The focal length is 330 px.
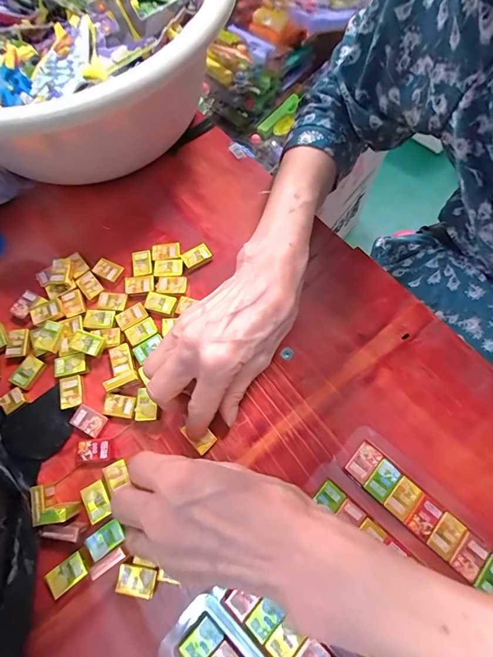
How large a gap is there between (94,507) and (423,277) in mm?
337

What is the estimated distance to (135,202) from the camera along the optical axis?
13.07 inches

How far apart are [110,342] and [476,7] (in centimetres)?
31.0

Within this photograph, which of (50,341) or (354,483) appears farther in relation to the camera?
(50,341)

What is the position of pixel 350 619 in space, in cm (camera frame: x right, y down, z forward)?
(4.5, 12.7, 14.4)

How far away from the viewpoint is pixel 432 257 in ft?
1.042

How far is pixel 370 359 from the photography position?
0.886ft

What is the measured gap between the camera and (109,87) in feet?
0.724

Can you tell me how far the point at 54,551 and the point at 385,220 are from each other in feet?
3.957

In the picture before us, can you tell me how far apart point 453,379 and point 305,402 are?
0.120 m

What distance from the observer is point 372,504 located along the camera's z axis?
22.8 centimetres

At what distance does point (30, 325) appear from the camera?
29.0cm

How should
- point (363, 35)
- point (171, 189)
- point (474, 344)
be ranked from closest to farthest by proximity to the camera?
point (363, 35)
point (474, 344)
point (171, 189)

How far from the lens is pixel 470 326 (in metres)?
0.287

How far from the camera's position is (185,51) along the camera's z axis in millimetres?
233

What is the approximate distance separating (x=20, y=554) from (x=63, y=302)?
0.610 feet

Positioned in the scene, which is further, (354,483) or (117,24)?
(117,24)

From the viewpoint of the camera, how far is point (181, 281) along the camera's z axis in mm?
293

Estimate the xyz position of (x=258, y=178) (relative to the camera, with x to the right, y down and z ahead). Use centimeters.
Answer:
(1.2, -15.4, 33.8)

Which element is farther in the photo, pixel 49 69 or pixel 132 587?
pixel 49 69

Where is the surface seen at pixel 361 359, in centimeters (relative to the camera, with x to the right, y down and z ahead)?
(9.5, 2.5, 27.1)

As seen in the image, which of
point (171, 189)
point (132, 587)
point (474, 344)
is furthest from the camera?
point (171, 189)

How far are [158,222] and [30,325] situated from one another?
148 mm
